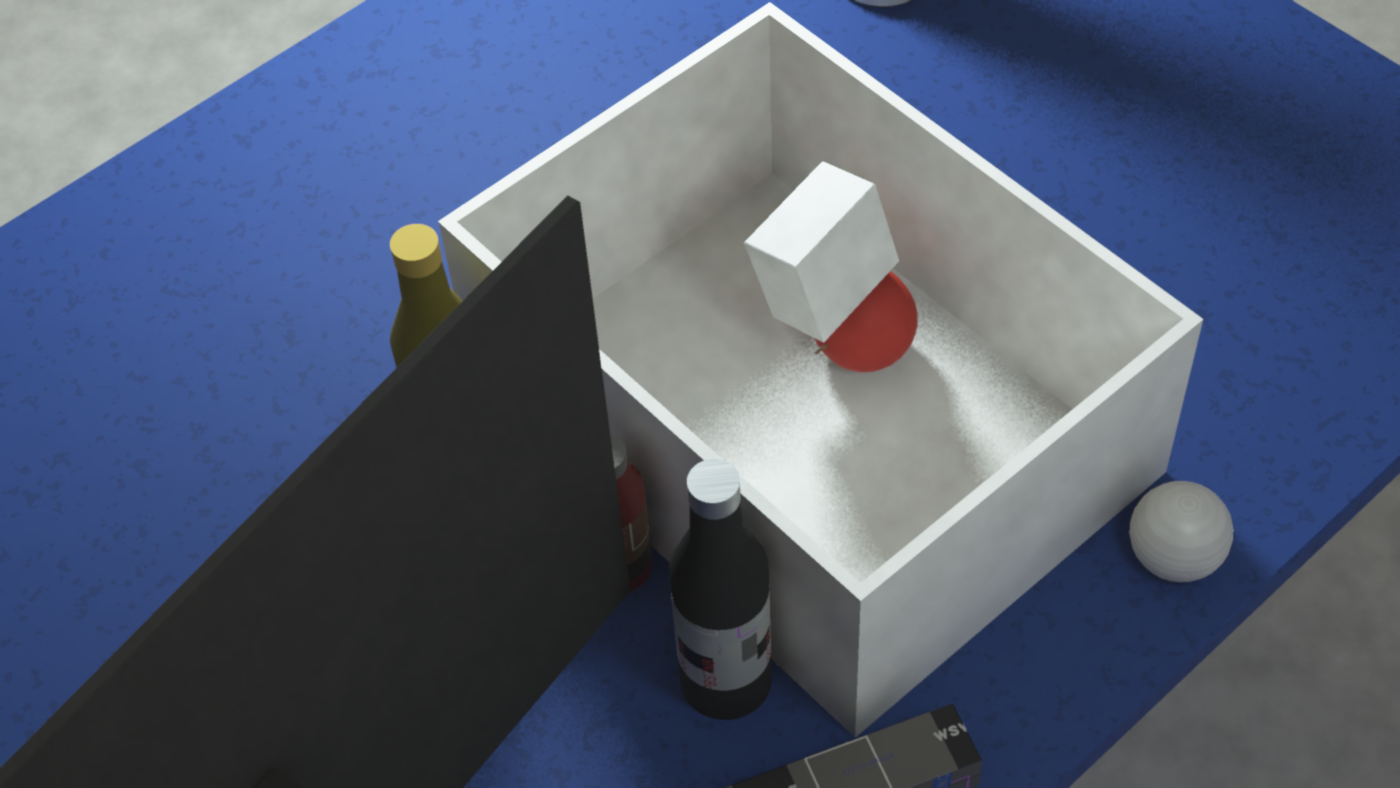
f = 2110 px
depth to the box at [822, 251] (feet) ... 4.6
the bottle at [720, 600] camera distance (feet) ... 4.1
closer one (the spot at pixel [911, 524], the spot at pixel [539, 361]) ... spot at pixel [539, 361]
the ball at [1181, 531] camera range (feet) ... 4.5
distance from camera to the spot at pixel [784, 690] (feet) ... 4.5
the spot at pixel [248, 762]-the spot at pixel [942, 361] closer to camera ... spot at pixel [248, 762]
